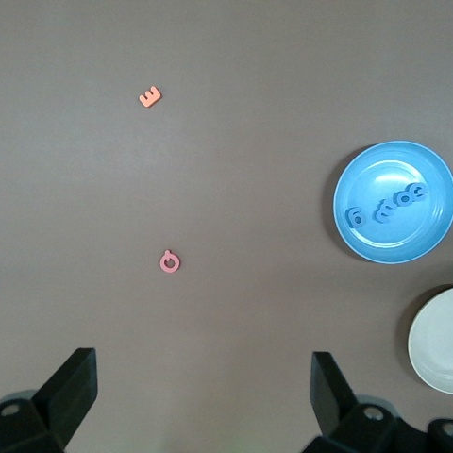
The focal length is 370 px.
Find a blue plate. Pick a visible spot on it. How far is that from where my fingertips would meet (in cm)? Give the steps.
Where the fingertips would meet: pixel (204, 368), depth ≈ 16.4 cm
Blue plate: pixel (437, 231), depth ≈ 59.2 cm
Ahead = object depth − fingertip depth = 59.2 − 16.4 = 42.8 cm
Right of the fingertips ≈ 35.2 cm
Down from the fingertips ≈ -6.0 cm
Total distance = √(ahead² + right² + down²) = √(42.8² + 35.2² + (-6.0)²) = 55.7 cm
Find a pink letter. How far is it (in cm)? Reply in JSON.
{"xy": [169, 262], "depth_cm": 62.2}
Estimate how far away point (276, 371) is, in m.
0.650
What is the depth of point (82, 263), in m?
0.628
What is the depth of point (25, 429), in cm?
9.7
